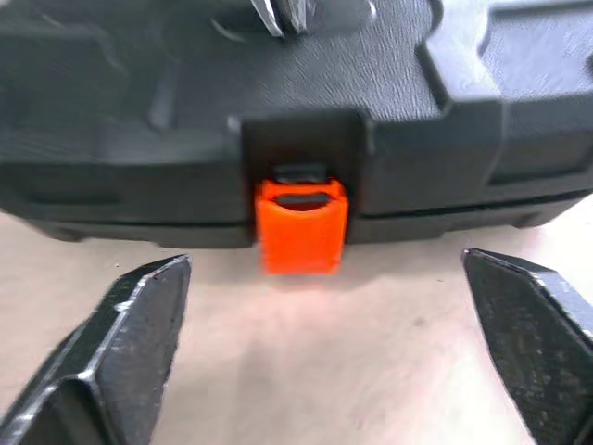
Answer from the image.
The point at column 362, row 344 has a depth from the camera of 11.9 cm.
Looking at the point at column 428, row 298 and the point at column 224, row 164, what sits nearer the lens is the point at column 224, row 164.
Of the point at column 343, row 89 and the point at column 214, row 18, the one farther from the camera is the point at column 214, row 18.
The z-distance from the camera to the point at column 350, row 154 is 10.6 cm.
